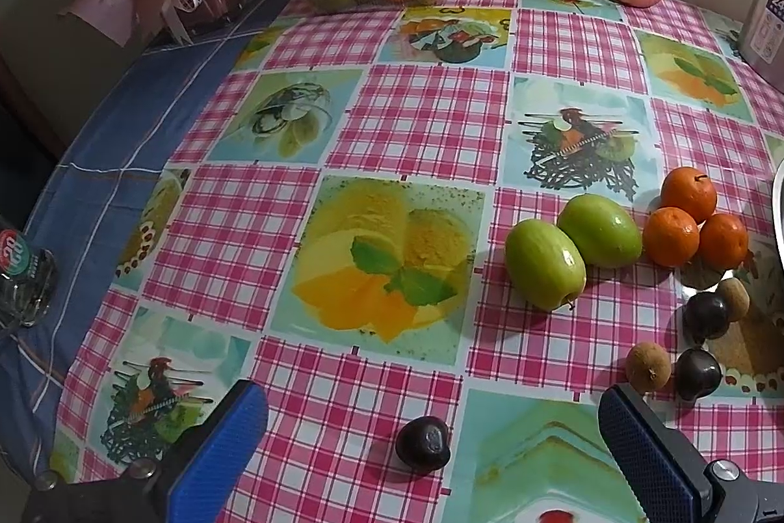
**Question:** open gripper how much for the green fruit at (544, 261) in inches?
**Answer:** Approx. 1.9 inches

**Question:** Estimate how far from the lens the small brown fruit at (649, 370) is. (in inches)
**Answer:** Approx. 7.0 inches

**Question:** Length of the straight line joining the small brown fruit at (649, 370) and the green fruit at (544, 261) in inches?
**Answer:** Approx. 3.1 inches

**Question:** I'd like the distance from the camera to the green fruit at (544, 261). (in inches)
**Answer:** Approx. 7.6 inches

